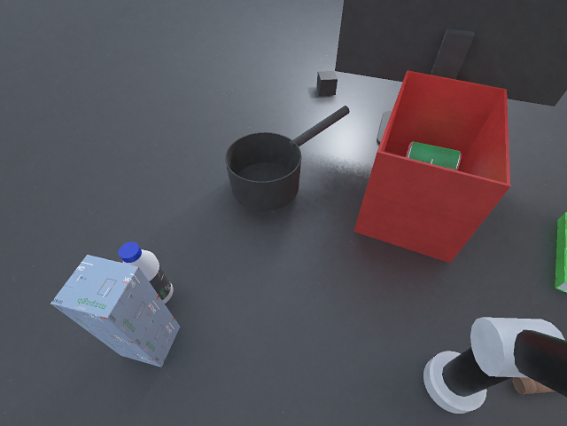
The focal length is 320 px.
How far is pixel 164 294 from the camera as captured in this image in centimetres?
56.9

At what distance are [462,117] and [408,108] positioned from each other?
0.12 metres

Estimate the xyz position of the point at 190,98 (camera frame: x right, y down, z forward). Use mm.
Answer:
(-300, -368, 1027)

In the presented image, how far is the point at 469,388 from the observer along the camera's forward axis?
42.7 cm

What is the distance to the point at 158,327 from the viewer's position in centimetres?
47.9

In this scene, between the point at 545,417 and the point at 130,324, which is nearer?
the point at 130,324

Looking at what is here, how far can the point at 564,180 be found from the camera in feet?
2.60

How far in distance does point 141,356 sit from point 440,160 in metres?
0.69

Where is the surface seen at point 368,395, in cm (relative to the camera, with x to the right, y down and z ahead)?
(13.1, 28.2, 49.2)

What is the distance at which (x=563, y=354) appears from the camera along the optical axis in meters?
0.28

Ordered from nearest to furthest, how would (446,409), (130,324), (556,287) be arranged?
(130,324)
(446,409)
(556,287)

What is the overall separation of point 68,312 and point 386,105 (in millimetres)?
972

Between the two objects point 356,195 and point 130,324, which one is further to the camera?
point 356,195

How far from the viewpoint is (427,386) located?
48.9cm

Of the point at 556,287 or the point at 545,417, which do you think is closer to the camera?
the point at 545,417

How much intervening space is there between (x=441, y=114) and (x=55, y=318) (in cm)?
89.1

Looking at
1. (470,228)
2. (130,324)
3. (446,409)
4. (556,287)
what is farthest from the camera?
(556,287)

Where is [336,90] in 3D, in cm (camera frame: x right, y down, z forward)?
(17.1, -39.8, 103.0)

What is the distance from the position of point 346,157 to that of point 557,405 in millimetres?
622

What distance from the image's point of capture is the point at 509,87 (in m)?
0.74

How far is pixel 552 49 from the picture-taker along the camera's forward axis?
66.2 cm

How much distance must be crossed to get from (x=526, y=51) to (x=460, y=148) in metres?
0.23

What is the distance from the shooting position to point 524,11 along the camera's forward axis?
633 millimetres
